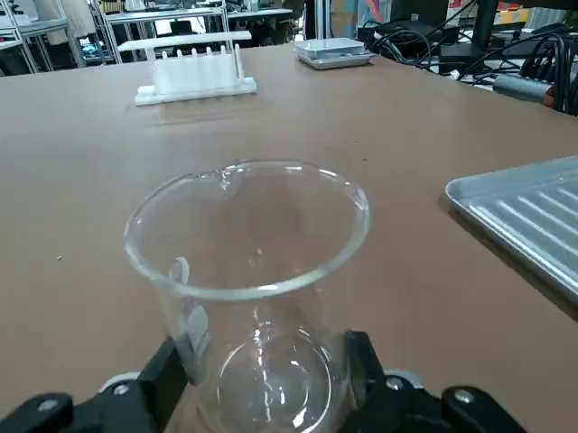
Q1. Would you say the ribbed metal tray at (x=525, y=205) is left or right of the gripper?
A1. right

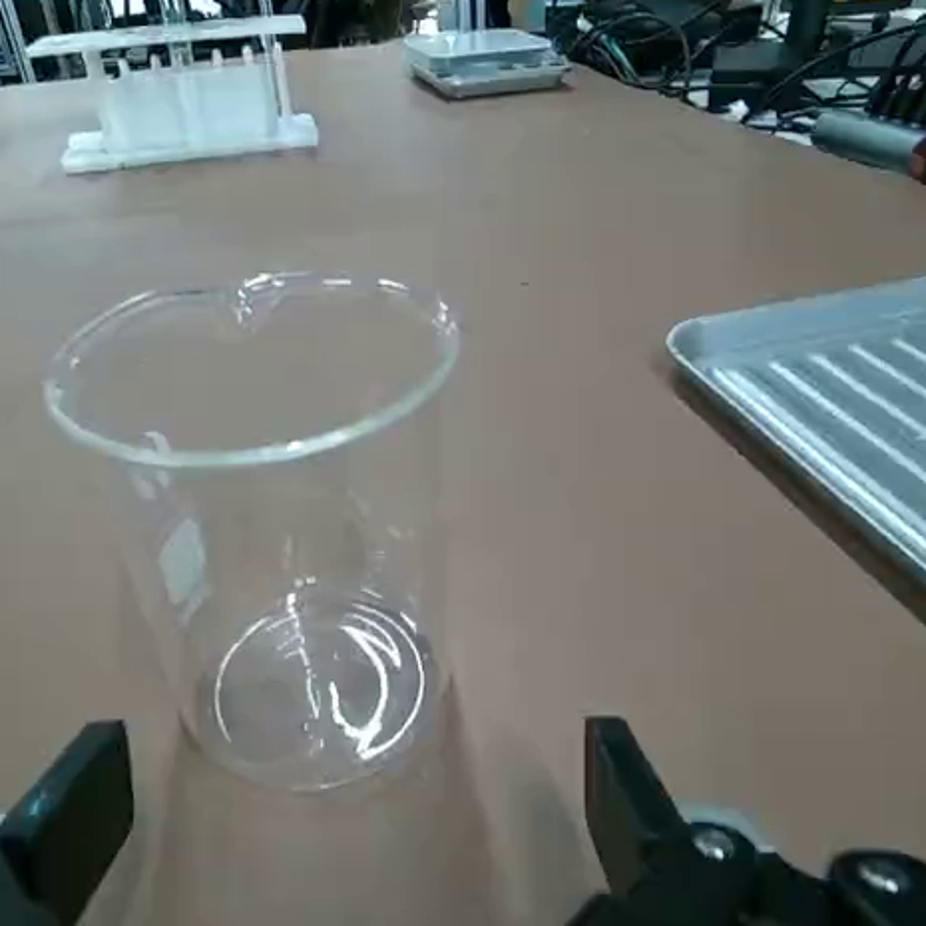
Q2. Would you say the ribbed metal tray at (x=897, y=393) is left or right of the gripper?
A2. right

